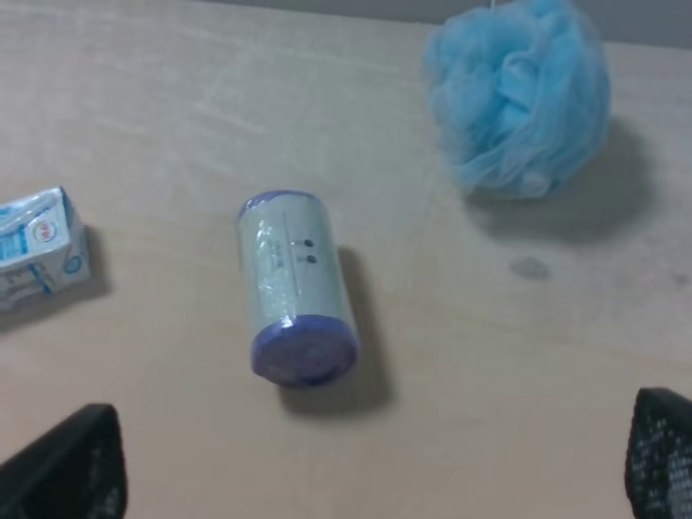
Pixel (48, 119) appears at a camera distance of 0.605 metres.
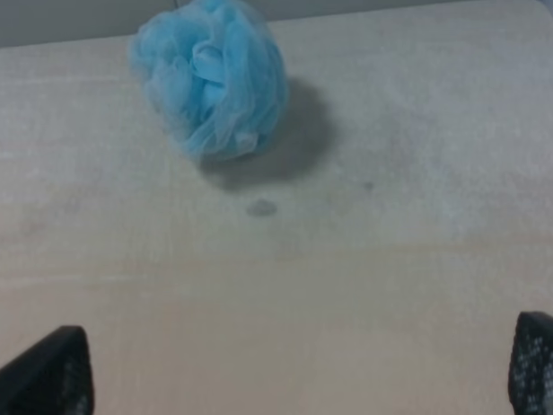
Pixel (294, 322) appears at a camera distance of 0.398 metres.
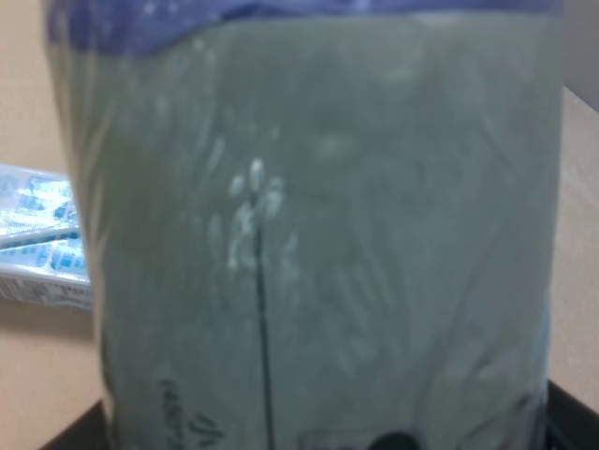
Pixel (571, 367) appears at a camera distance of 0.358 metres.
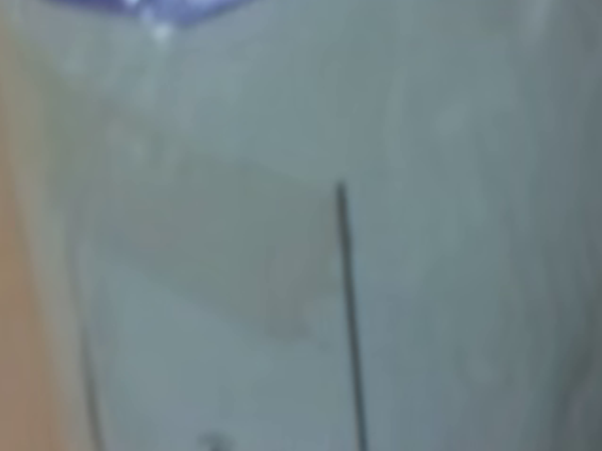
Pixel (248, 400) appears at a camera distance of 0.089 metres.
